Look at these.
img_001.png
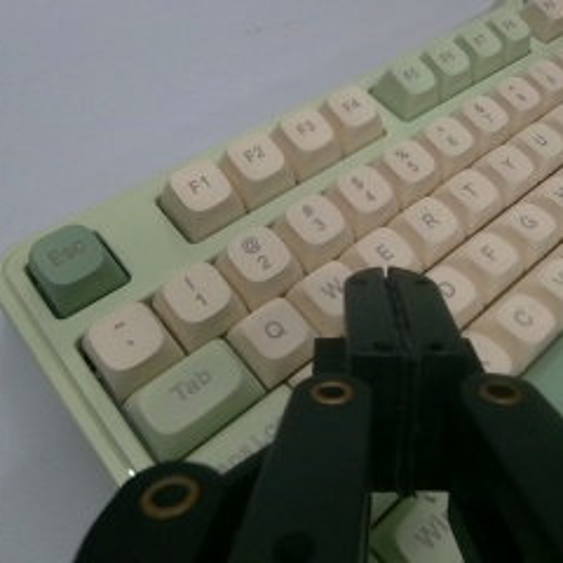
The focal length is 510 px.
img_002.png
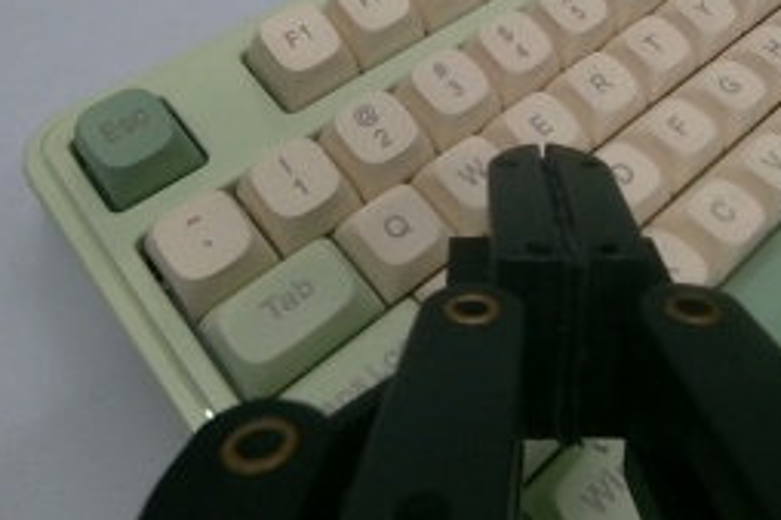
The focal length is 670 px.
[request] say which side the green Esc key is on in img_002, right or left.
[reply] left
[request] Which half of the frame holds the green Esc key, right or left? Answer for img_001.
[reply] left
